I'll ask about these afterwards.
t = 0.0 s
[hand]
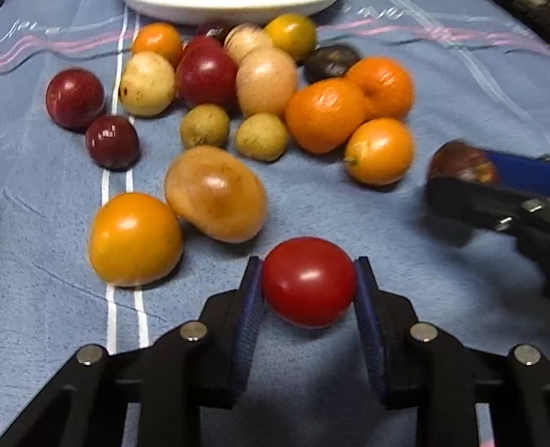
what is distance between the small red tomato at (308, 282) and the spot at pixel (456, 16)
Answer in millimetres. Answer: 413 millimetres
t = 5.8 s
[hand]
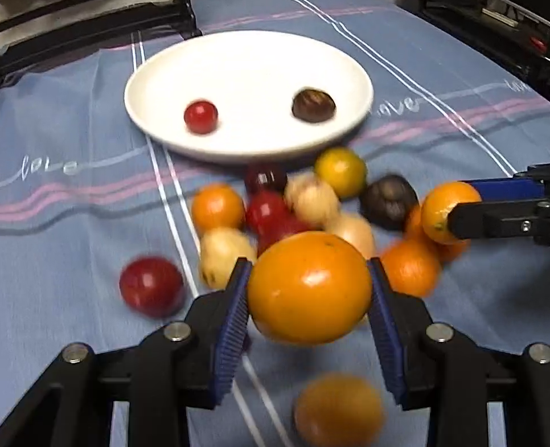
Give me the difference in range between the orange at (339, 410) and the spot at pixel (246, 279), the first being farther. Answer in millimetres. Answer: 37 millimetres
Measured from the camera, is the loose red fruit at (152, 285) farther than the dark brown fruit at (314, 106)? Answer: no
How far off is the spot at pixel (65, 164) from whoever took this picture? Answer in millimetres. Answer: 286 millimetres
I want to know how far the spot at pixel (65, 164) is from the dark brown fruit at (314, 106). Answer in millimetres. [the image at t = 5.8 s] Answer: 246 millimetres
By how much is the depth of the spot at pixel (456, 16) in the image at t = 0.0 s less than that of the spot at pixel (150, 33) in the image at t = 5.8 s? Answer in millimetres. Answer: 164 millimetres
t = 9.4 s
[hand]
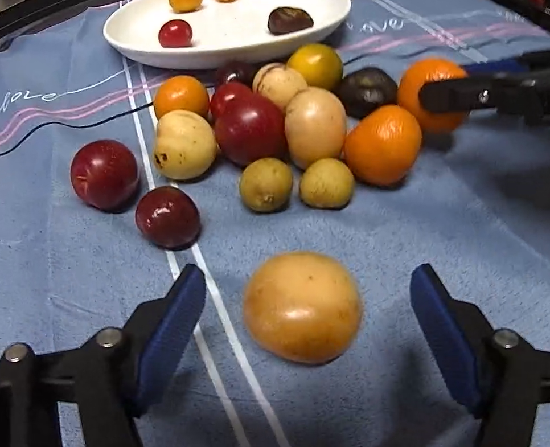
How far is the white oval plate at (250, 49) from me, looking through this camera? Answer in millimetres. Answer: 229 millimetres
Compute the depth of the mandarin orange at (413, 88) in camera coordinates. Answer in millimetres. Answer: 173 millimetres
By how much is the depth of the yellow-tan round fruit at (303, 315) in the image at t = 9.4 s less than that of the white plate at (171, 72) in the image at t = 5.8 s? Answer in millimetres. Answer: 255 millimetres
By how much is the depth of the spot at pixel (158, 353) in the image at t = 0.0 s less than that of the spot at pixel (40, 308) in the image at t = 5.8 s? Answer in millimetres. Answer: 126 millimetres
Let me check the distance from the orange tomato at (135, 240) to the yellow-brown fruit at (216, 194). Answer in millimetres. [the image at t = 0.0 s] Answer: 36 millimetres
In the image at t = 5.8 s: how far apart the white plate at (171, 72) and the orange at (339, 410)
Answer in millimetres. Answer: 378 millimetres
